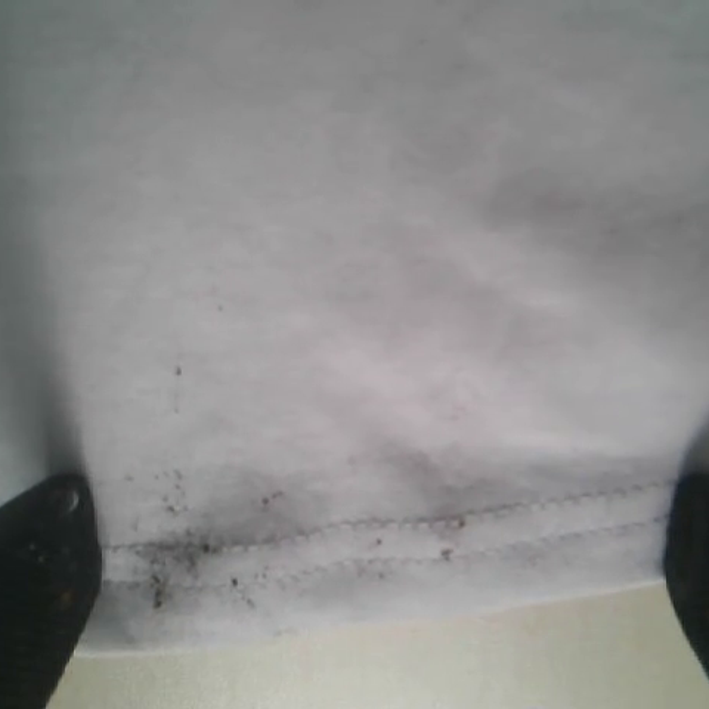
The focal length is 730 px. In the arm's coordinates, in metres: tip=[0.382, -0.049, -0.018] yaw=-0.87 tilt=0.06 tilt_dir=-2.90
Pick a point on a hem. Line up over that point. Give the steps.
Hem: pixel (417, 551)
Spot straight below the gripper: (389, 519)
Offset right in the image ~ 0.005 m
Offset up in the image ~ -0.007 m
Image right, in the arm's axes = (cos(yaw), sin(yaw)) = (cos(-0.87), sin(-0.87)) = (0.645, -0.764)
Image up, in the arm's axes = (-sin(yaw), cos(yaw)) = (0.764, 0.645)
Move = offset right * image right + offset up * image up = 0.005 * (0.645, -0.764) + (-0.007) * (0.764, 0.645) = (-0.002, -0.008) m
Goal = tip + move = (0.382, -0.049) + (-0.002, -0.008) = (0.380, -0.057) m
Distance to move = sqrt((-0.002)**2 + (-0.008)**2) = 0.008 m
Lined up before moving (within 0.02 m)? 0.008 < 0.02, so yes
